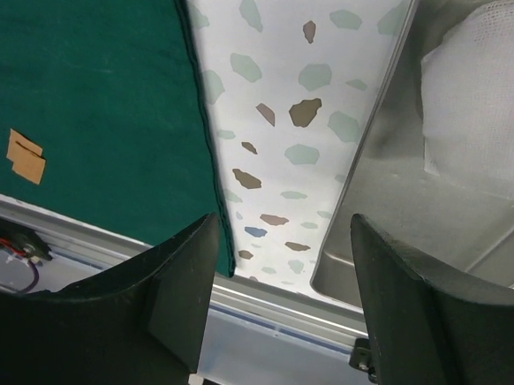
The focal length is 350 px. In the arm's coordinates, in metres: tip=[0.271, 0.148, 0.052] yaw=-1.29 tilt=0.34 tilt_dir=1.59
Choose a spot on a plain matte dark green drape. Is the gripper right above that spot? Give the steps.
Plain matte dark green drape: pixel (99, 76)
Spot straight below the gripper: (313, 153)
Error right in the image ≈ -0.119 m
Error up in the image ≈ 0.026 m
Image right, in the arm's axes = (cos(yaw), sin(yaw)) = (cos(-1.29), sin(-1.29)) = (0.277, -0.961)
Image up, in the arm's axes = (-sin(yaw), cos(yaw)) = (0.961, 0.277)
Move = error right × image right + error up × image up = -0.119 × (0.277, -0.961) + 0.026 × (0.961, 0.277) = (-0.008, 0.122) m
Goal = tip + move = (0.271, 0.148) + (-0.008, 0.122) = (0.263, 0.270) m
Length of the move = √((-0.008)² + 0.122²) = 0.122 m
Lined up (within 0.02 m)? 0.122 ≥ 0.02, so no
